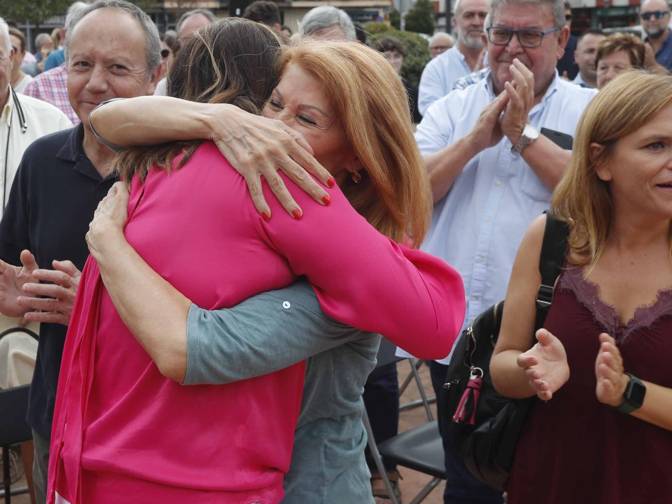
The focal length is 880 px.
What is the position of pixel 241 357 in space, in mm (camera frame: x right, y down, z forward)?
(-138, 153, 1269)

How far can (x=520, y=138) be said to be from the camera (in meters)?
2.67

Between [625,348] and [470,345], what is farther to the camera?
[470,345]

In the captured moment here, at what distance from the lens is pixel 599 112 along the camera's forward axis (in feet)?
6.99

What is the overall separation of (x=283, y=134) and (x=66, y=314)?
960 mm

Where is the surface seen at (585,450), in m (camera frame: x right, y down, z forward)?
(0.57, 0.46, 2.03)

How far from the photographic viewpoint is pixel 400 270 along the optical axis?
133 cm

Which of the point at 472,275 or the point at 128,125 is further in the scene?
the point at 472,275

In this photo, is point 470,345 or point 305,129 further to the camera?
point 470,345

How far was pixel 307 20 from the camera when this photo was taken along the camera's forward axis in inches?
176

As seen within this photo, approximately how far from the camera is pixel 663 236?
209 cm

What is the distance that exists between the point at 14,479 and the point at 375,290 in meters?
3.46

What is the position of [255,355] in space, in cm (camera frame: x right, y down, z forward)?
(-12, 15, 128)

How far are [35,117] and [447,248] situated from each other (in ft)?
5.52

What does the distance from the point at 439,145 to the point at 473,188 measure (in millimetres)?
218

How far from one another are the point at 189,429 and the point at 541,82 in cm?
203

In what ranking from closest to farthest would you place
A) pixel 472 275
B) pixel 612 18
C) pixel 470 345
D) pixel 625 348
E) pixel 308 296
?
pixel 308 296 → pixel 625 348 → pixel 470 345 → pixel 472 275 → pixel 612 18

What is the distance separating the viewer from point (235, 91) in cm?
153

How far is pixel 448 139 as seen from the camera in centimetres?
306

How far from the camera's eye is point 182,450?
4.27ft

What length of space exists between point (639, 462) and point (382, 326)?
967 mm

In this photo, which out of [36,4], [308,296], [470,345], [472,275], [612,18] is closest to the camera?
[308,296]

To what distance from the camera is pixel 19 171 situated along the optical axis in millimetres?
2391
